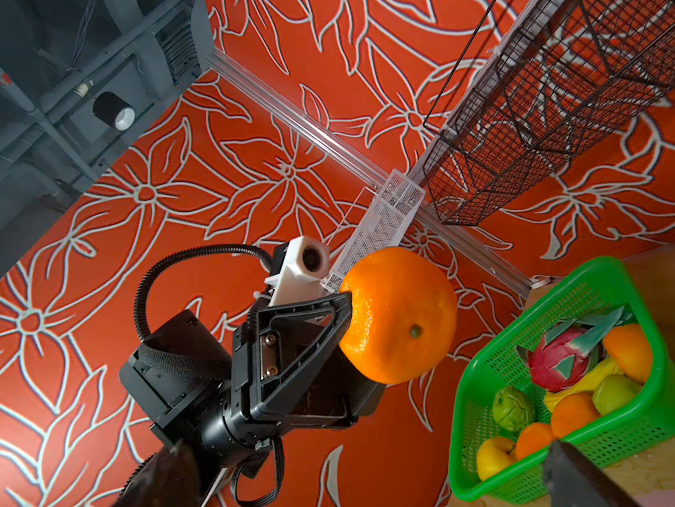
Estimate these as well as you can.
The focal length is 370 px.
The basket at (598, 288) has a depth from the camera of 57.6 centimeters.
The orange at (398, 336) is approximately 5.9 centimeters in width.
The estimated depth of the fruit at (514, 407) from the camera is 61.1 centimeters.
